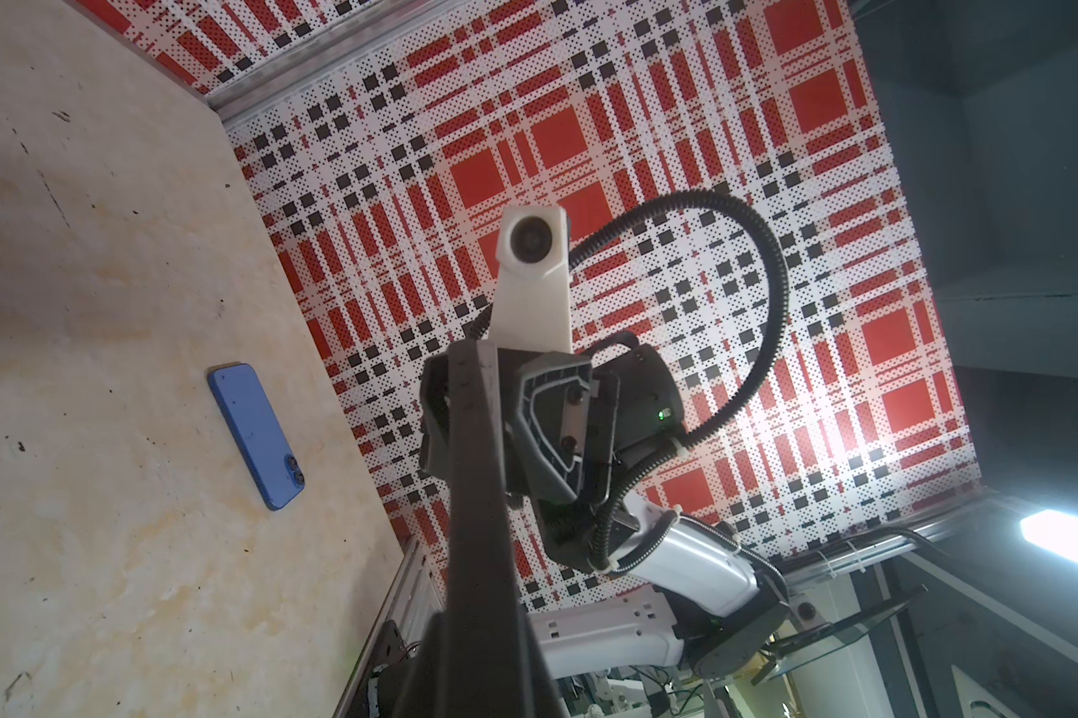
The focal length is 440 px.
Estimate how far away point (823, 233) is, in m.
0.68
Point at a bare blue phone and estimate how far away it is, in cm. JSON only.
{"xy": [257, 436], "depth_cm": 45.5}
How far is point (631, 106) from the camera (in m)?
0.68
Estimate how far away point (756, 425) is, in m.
0.73
